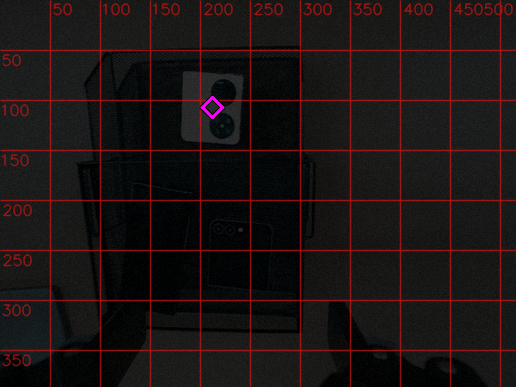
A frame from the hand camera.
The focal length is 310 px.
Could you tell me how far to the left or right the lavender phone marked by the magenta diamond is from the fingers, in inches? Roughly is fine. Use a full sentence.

Relative to the jaws, the side-to-side position of the lavender phone marked by the magenta diamond is 2 inches to the left.

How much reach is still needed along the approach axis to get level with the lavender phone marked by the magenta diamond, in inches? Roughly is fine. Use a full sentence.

Only counting the approach direction, the lavender phone marked by the magenta diamond is forward of the fingertip plane by 9 inches.

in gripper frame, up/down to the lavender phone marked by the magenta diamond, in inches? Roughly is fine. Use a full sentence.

In the gripper's frame, the lavender phone marked by the magenta diamond sits relative to its pointing line, up or down, at 6 inches up.

